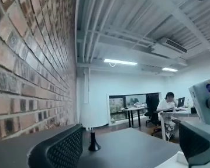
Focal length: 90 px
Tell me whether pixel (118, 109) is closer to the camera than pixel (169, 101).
No
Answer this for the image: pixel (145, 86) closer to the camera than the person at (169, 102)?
No
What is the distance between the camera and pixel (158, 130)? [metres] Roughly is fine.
2.3 meters
